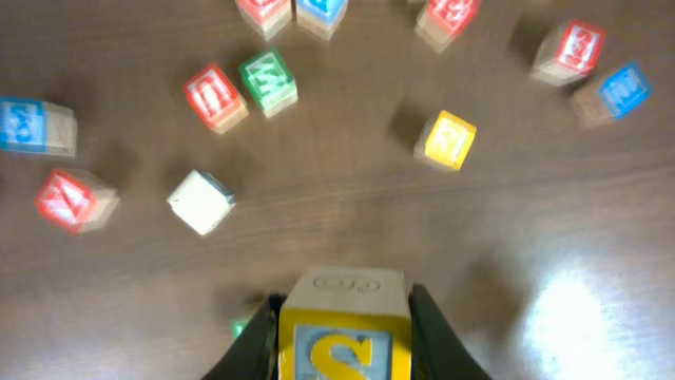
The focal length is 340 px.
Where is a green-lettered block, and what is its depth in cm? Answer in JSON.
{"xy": [268, 77], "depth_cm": 25.0}
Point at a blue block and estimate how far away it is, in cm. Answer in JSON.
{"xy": [624, 90], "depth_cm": 26.5}
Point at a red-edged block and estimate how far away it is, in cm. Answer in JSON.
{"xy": [64, 200], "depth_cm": 23.9}
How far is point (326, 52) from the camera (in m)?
0.28
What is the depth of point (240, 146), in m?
0.28
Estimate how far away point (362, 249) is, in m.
0.28
